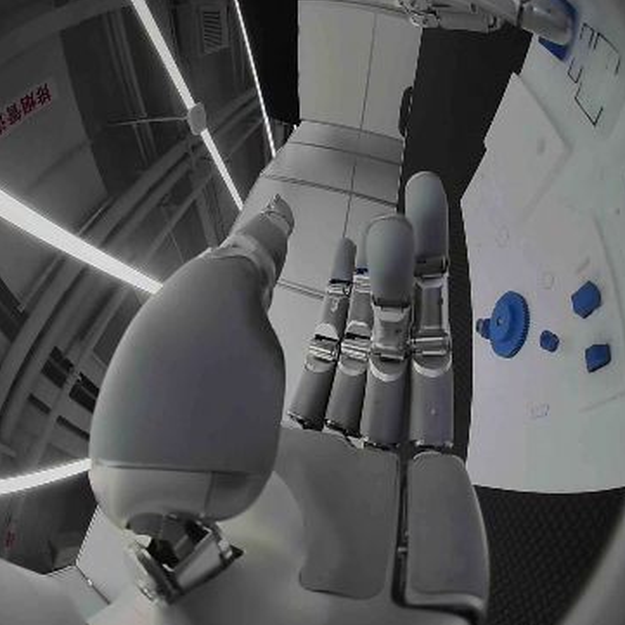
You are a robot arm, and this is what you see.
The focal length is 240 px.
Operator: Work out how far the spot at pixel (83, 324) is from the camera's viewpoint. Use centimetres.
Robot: 141.7 centimetres
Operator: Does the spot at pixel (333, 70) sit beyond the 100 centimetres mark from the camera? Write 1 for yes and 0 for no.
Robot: 1
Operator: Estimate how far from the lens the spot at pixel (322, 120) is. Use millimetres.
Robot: 1911 millimetres
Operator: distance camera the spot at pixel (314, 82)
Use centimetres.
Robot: 166.6 centimetres
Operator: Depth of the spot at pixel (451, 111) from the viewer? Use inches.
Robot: 17.7 inches
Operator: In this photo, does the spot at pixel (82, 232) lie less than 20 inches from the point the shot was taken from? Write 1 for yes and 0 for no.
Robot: 0
